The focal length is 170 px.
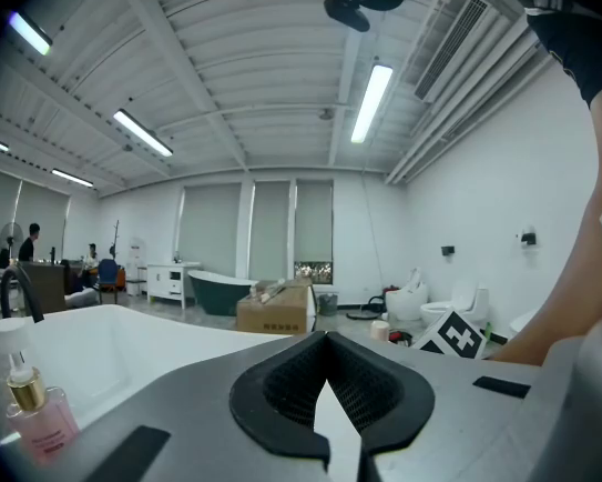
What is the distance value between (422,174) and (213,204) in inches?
166.11

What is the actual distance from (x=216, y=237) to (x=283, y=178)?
182.1cm

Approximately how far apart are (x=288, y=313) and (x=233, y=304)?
1274mm

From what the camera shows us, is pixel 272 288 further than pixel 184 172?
No

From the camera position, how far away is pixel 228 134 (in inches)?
94.64

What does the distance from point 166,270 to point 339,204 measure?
357.0 centimetres

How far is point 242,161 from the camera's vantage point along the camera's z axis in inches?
118.92

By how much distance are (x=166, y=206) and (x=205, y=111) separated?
2.63 meters

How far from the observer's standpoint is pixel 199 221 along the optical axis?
341.6cm

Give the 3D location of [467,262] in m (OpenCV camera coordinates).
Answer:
(2.091, 0.252, 1.515)

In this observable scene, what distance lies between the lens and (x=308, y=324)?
1612mm

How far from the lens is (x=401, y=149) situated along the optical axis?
252.6cm

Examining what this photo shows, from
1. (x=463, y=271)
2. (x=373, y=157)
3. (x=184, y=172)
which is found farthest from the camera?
(x=184, y=172)

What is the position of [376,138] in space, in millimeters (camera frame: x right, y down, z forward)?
(1212, -1737, 2389)

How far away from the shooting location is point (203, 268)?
10.651 ft

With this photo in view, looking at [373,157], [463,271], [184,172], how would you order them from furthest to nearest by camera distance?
[184,172] > [373,157] > [463,271]

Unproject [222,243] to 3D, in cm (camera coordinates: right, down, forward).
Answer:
(-160.3, 4.6, 329.3)

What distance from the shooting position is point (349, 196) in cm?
320.1

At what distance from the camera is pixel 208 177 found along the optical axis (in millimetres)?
3503

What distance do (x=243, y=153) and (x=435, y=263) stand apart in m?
3.92

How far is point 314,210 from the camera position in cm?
331.8

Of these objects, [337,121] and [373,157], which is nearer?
[337,121]
